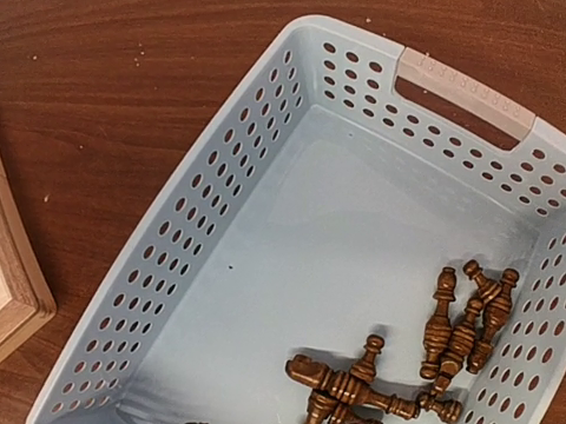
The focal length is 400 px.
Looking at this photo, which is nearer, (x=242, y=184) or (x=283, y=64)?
(x=283, y=64)

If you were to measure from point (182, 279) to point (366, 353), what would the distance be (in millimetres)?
122

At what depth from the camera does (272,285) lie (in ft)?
0.826

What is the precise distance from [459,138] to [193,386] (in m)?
0.227

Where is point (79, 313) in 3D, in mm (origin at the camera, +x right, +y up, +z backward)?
(-151, -75, -264)

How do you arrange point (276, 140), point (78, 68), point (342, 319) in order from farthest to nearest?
point (78, 68) > point (276, 140) > point (342, 319)

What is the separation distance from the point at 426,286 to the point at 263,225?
4.44 inches

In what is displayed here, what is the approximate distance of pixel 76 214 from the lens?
28.8 cm

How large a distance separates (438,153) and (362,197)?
58 millimetres

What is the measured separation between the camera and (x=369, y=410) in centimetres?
22.0

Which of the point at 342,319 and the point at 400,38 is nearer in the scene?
the point at 342,319

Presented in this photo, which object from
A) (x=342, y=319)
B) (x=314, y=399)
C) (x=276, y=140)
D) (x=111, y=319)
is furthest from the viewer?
(x=276, y=140)

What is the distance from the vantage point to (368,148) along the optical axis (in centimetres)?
27.0

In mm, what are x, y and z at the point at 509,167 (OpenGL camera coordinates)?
(135, 27, -212)

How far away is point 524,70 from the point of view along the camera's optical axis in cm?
27.9

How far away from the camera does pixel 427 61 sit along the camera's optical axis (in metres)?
0.193

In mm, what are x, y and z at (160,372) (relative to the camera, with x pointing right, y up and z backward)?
(-81, -107, -242)

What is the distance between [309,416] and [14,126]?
36.6 centimetres

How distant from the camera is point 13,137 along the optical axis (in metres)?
0.324

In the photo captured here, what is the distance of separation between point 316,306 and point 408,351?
0.212ft

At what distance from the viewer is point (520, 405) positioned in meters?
0.153

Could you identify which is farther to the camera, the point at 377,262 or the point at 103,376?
the point at 377,262

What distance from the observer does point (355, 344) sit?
0.234 meters
